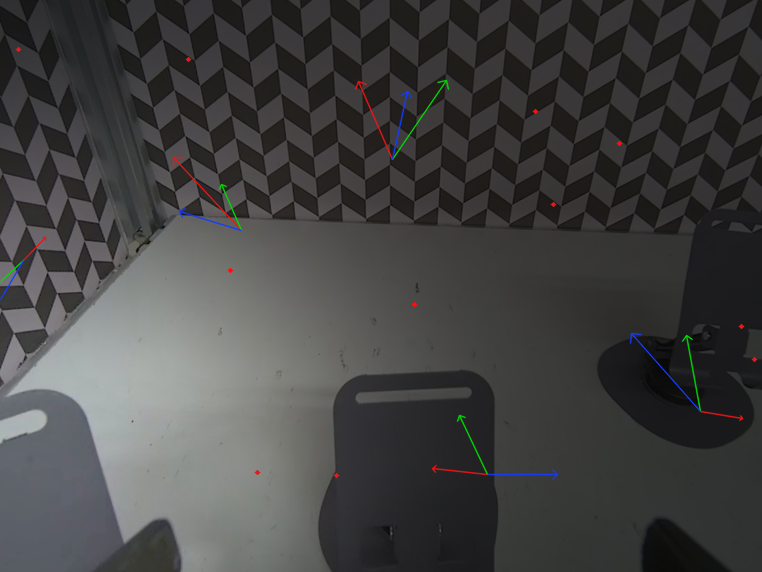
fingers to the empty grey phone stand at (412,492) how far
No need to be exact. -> 0.09 m
